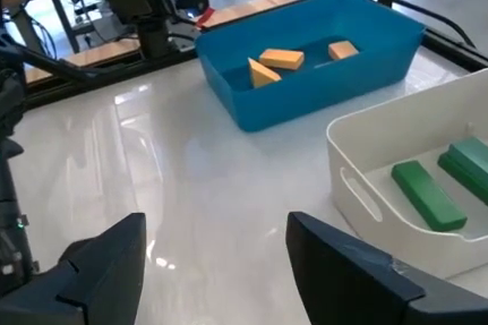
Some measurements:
the green block at pixel [439, 212] actual length ... 8cm
the green block at pixel [439, 212] measured width ... 3cm
foreground pick, the green block at pixel [439, 212] vs the orange block at pixel [276, 58] ... the green block
